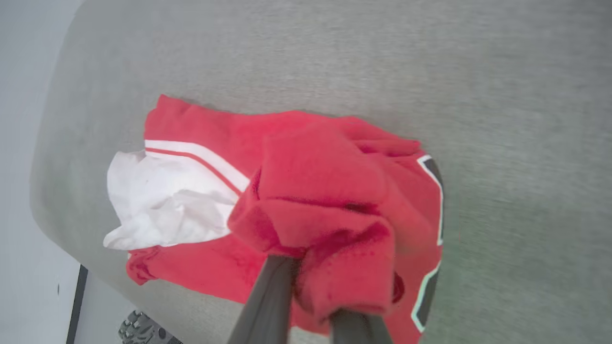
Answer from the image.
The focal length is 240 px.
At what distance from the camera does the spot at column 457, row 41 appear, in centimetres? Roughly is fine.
about 15 cm
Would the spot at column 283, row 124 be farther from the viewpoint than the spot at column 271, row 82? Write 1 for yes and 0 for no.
0
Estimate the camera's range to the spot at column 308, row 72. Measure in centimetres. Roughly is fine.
about 20 cm
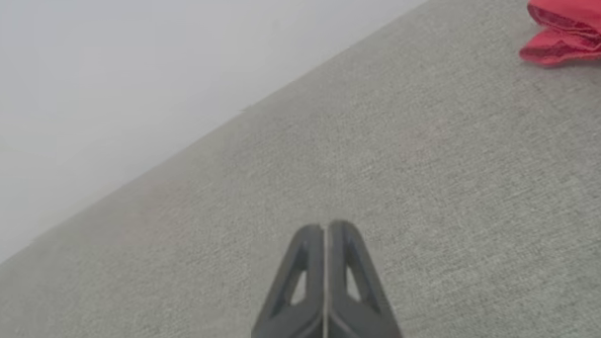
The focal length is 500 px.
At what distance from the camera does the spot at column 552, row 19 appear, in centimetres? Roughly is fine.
about 25 cm
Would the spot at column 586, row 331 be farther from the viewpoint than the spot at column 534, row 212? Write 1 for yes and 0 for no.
0
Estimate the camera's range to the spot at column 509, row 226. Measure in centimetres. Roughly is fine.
about 20 cm
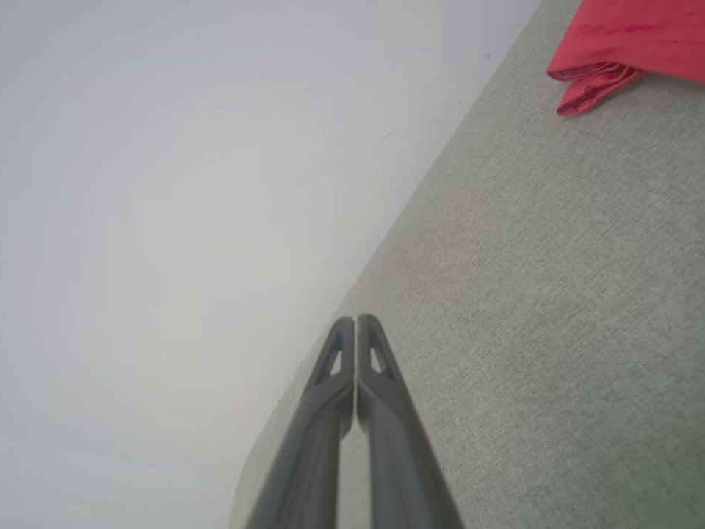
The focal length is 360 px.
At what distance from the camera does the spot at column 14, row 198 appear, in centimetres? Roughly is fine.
about 48 cm
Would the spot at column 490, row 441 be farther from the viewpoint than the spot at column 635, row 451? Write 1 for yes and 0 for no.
1
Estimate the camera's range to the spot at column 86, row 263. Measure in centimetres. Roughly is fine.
about 55 cm
